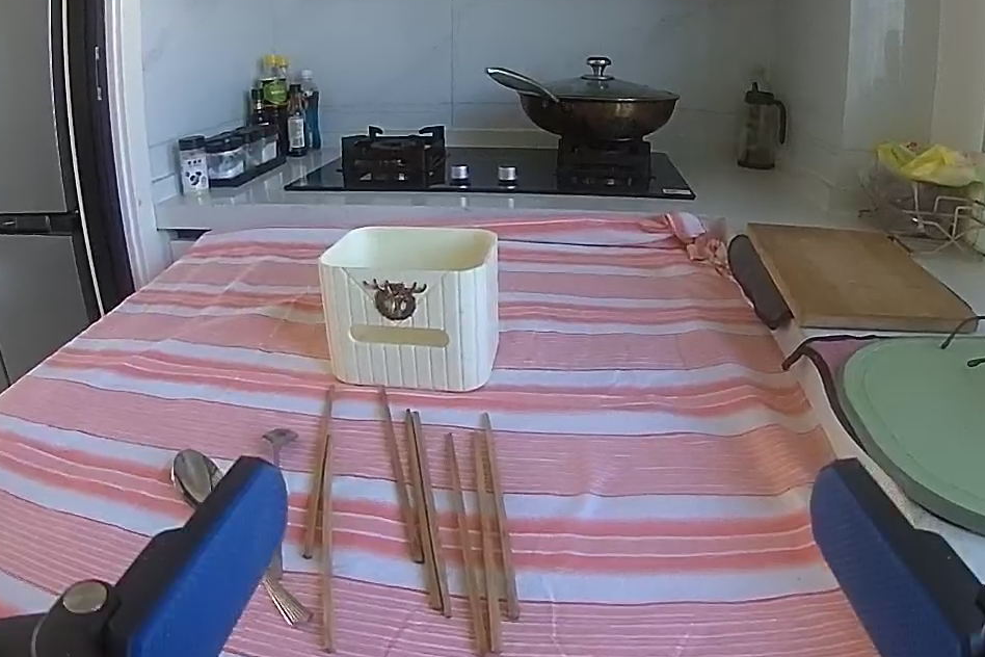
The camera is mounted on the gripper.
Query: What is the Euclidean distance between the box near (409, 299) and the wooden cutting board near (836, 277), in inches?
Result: ~19in
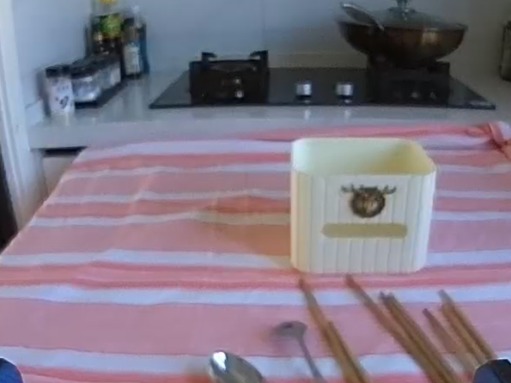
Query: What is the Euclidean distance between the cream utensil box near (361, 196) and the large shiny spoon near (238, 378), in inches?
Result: ~9in
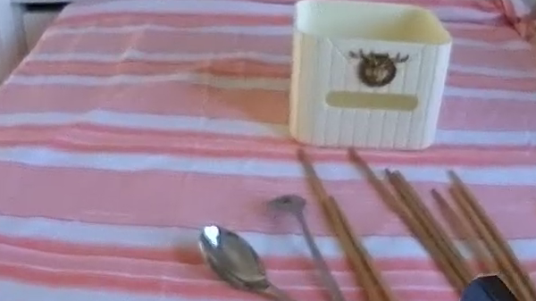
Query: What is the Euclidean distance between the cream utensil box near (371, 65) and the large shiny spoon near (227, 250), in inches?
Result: ~9in
